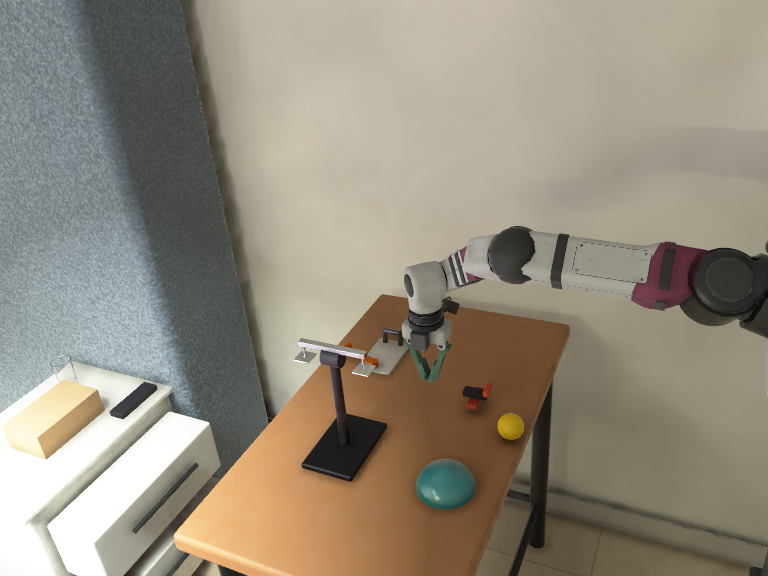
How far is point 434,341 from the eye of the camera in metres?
1.31

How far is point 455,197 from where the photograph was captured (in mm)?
1889

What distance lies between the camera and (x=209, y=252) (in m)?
2.13

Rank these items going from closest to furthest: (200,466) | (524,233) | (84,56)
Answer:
(524,233)
(84,56)
(200,466)

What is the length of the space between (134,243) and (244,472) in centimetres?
76.7

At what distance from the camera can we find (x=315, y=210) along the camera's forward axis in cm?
211.3

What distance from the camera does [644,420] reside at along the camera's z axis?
1.98 metres

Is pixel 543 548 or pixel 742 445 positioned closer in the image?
pixel 742 445

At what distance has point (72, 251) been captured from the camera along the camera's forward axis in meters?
2.01

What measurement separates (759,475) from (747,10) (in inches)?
48.26

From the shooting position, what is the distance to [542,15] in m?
1.57

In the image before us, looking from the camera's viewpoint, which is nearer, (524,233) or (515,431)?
(524,233)

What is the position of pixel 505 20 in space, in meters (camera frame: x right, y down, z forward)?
(0.282, -0.620, 1.610)

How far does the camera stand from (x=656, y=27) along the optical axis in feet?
4.87

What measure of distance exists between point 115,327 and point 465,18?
1341mm

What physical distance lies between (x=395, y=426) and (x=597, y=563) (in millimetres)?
986

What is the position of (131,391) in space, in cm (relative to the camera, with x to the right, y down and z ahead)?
(-77.2, 31.7, 212.3)

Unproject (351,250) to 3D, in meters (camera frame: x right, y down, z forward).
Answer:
(-0.100, -0.115, 2.129)

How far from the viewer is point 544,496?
6.760 feet

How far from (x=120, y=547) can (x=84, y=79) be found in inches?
46.60

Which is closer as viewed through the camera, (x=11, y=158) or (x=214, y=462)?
(x=11, y=158)

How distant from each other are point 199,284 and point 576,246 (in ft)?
4.54

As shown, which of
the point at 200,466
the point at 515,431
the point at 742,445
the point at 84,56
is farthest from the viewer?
the point at 200,466
